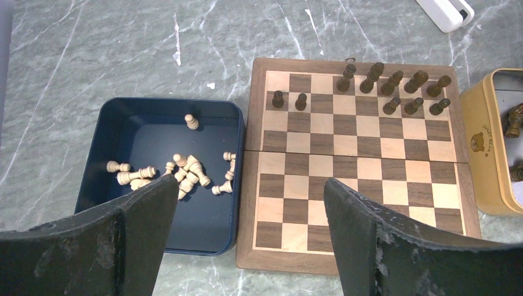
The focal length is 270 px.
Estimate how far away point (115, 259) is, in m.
0.086
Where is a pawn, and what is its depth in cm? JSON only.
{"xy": [436, 108], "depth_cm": 34.9}
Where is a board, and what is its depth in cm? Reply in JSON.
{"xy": [395, 154], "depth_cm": 34.2}
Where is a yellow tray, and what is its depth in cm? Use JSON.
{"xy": [487, 100], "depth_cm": 33.6}
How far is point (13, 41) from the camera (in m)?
0.447
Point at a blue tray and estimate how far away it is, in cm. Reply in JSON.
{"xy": [142, 132], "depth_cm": 38.9}
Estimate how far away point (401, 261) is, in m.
0.067
